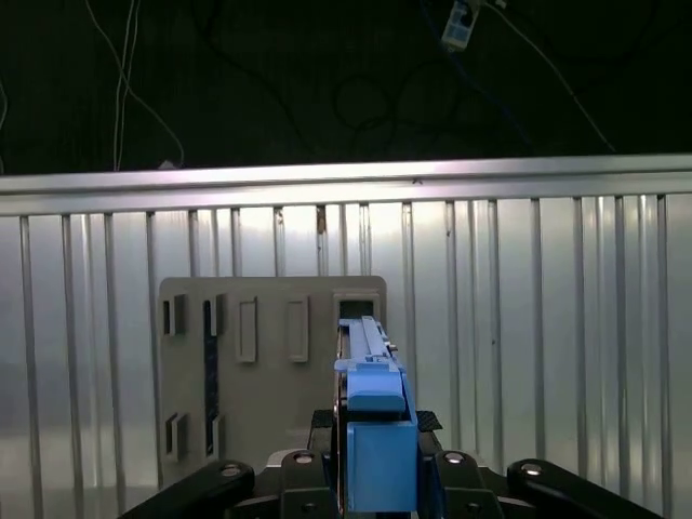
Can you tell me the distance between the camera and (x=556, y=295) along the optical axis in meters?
0.40

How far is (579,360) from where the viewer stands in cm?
40.2

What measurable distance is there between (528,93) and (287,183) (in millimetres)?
1099

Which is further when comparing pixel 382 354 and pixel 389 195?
pixel 389 195

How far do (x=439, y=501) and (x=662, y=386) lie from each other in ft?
1.37

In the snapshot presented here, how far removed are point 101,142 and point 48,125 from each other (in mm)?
166

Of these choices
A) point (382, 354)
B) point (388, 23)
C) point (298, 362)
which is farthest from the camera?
point (388, 23)

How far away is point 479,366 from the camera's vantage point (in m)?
0.40

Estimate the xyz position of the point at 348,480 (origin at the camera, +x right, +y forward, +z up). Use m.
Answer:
(0.002, 0.124, -0.063)

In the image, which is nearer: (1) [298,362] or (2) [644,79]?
(1) [298,362]

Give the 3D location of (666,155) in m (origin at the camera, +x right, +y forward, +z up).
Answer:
(0.301, 0.395, 0.102)

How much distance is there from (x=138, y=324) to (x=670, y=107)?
150.3 centimetres

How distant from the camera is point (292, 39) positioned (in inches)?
48.23

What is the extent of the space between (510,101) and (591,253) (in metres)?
0.98

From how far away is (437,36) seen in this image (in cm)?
122.1

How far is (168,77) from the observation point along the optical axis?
4.052 ft

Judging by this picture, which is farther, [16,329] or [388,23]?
[388,23]

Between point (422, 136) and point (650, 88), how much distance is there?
678 millimetres

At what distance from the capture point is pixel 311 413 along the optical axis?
0.39m

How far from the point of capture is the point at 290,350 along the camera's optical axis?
38.4 cm

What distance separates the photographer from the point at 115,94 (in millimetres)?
1240

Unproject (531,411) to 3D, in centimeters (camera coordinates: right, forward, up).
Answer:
(17.8, 40.3, -13.9)

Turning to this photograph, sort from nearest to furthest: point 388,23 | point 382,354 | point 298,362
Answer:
point 382,354, point 298,362, point 388,23
